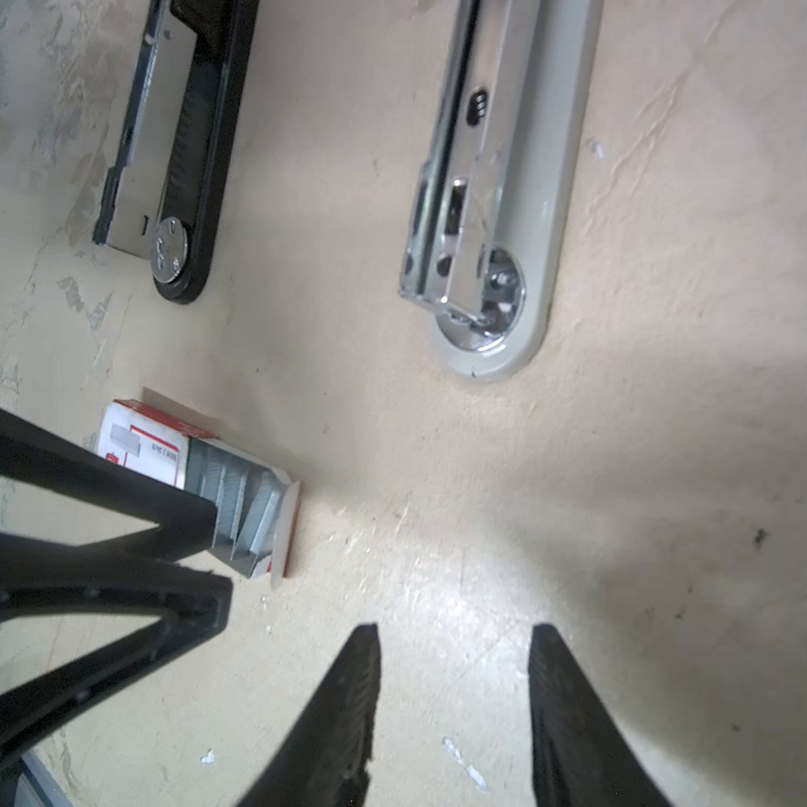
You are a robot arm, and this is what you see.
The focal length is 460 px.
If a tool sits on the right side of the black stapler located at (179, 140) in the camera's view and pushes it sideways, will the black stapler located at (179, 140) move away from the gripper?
Yes
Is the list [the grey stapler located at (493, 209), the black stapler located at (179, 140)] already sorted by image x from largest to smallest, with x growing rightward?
Yes
